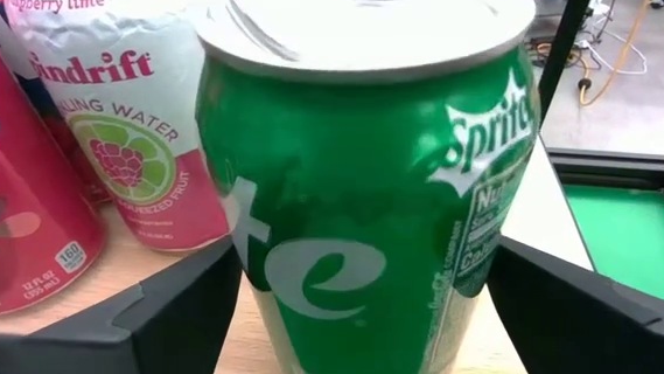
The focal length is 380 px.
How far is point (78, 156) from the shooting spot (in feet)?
0.572

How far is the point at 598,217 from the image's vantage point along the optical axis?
25.0 centimetres

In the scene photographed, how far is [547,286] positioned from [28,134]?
0.172 metres

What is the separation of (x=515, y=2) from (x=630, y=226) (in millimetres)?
244

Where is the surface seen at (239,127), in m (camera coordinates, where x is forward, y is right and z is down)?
(0.063, -0.015, -0.010)

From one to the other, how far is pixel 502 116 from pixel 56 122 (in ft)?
0.583

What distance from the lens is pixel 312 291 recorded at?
0.243 feet

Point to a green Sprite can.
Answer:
(367, 180)

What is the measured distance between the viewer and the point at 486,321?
152mm

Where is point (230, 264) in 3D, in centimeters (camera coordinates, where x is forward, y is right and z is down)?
(9.4, -2.5, 1.9)

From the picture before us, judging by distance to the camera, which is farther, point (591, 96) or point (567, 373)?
point (591, 96)

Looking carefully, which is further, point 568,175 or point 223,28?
point 568,175

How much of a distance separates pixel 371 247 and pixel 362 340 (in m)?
0.028

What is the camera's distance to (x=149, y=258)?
181 millimetres

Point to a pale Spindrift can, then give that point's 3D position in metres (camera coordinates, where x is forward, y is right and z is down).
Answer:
[127, 110], at (0.127, -0.068, -0.025)

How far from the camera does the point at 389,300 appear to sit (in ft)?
0.243

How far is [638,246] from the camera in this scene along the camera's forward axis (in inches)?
9.08

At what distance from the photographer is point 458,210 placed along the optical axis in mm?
64

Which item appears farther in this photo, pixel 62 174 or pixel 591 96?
pixel 591 96
